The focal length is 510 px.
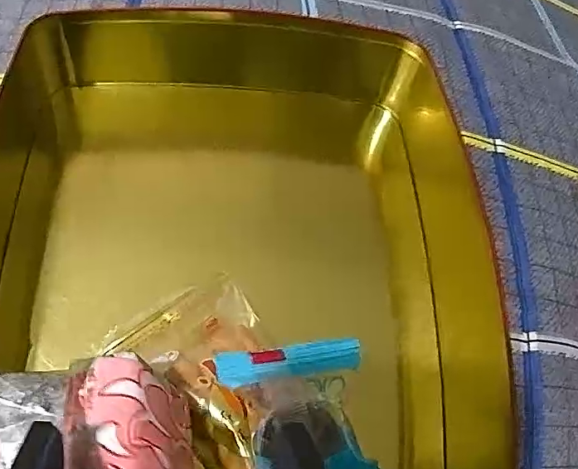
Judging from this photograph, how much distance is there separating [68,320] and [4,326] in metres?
0.03

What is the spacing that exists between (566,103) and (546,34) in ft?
0.28

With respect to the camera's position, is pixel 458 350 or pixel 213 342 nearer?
pixel 213 342

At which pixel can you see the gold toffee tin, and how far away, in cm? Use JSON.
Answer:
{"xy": [419, 89], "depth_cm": 22.1}

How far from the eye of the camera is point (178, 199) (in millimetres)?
210

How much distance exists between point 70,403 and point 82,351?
47 millimetres

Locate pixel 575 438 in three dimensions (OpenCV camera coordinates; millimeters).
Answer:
(134, 82, 190)

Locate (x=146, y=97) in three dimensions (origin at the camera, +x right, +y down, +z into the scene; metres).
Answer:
(-0.066, -0.067, 0.233)

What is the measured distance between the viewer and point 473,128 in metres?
0.27

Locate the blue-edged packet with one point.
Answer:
[286, 359]

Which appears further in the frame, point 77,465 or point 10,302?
point 10,302

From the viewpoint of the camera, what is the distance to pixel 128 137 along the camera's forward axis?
22.1 centimetres

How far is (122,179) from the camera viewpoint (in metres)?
0.21

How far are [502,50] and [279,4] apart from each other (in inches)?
6.07

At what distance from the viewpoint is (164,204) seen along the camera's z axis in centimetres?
20.7

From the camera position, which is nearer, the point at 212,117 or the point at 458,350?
the point at 458,350

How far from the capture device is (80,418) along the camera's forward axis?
0.394ft

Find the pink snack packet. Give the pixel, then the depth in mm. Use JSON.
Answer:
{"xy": [129, 452], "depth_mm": 114}

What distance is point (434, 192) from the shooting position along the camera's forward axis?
0.21m

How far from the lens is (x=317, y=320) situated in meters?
0.19
